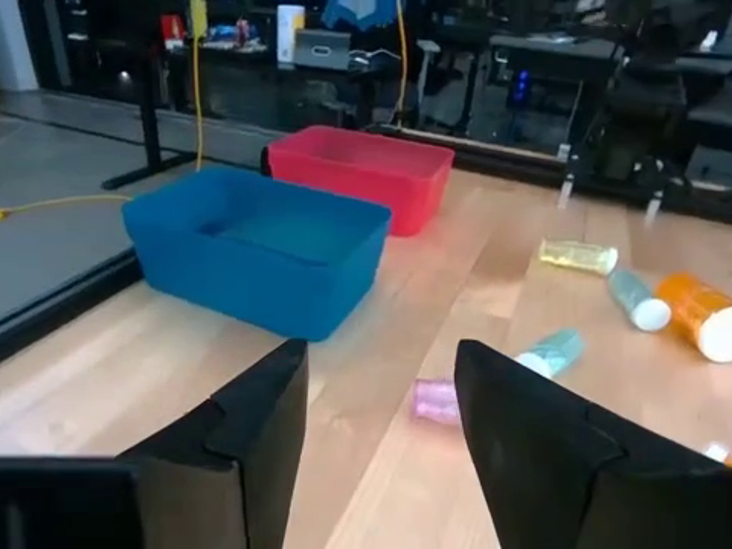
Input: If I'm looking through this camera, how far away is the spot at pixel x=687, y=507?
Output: The spot at pixel x=687, y=507 has a depth from the camera of 0.047 meters.
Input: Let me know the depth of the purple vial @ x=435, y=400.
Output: Judging by eye, the purple vial @ x=435, y=400 is 0.295 meters from the camera.
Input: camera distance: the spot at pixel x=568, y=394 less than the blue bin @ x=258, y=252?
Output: yes
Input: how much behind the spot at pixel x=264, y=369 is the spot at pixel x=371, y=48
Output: The front-to-back separation from the spot at pixel x=264, y=369 back to the spot at pixel x=371, y=48 is 2.382 meters.
